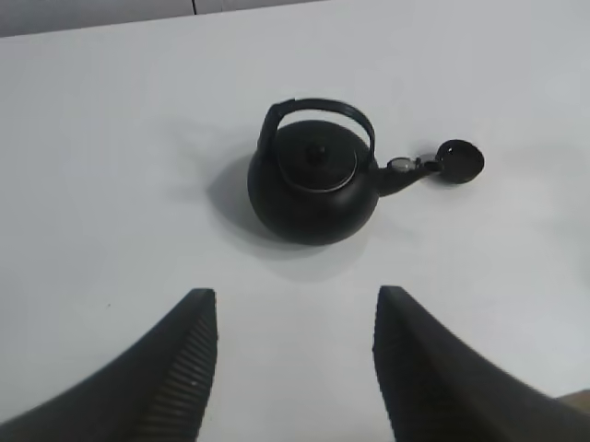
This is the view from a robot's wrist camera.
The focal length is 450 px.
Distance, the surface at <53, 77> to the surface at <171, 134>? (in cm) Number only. 18.5
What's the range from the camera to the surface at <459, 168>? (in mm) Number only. 499
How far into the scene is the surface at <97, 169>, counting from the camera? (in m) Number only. 0.523
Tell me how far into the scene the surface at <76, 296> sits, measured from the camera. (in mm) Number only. 451
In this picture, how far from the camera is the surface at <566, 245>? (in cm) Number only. 48.0
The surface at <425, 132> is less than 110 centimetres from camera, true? yes
